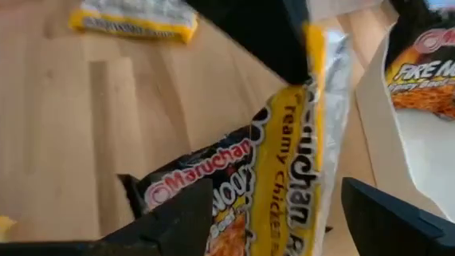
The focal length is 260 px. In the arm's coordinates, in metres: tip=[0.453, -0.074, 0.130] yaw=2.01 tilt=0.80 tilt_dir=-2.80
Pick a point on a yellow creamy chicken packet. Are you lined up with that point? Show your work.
Yellow creamy chicken packet: at (292, 172)
Spot straight below the gripper: (281, 187)
Offset right in the image ≈ 0.002 m
Offset up in the image ≈ 0.002 m
Image right, in the arm's axes = (cos(yaw), sin(yaw)) = (cos(2.01), sin(2.01)) = (-0.425, 0.905)
Image up, in the arm's axes = (-sin(yaw), cos(yaw)) = (-0.905, -0.425)
Move = offset right · image right + offset up · image up = 0.002 · (-0.425, 0.905) + 0.002 · (-0.905, -0.425) = (-0.003, 0.001) m
Goal = tip + move = (0.453, -0.074) + (-0.003, 0.001) = (0.450, -0.073) m
Distance to move = √((-0.003)² + 0.001²) = 0.003 m
Lined up (within 0.02 m)? 0.003 < 0.02, so yes
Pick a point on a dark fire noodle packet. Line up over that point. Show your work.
Dark fire noodle packet: at (446, 71)
Spot straight below the gripper: (281, 187)
Offset right in the image ≈ 0.180 m
Offset up in the image ≈ 0.138 m
Image right, in the arm's axes = (cos(yaw), sin(yaw)) = (cos(2.01), sin(2.01)) = (-0.425, 0.905)
Image up, in the arm's axes = (-sin(yaw), cos(yaw)) = (-0.905, -0.425)
Move = offset right · image right + offset up · image up = 0.180 · (-0.425, 0.905) + 0.138 · (-0.905, -0.425) = (-0.201, 0.104) m
Goal = tip + move = (0.453, -0.074) + (-0.201, 0.104) = (0.252, 0.030) m
Distance to move = √((-0.201)² + 0.104²) = 0.226 m
Lined up to begin with (within 0.02 m)? 0.226 ≥ 0.02, so no
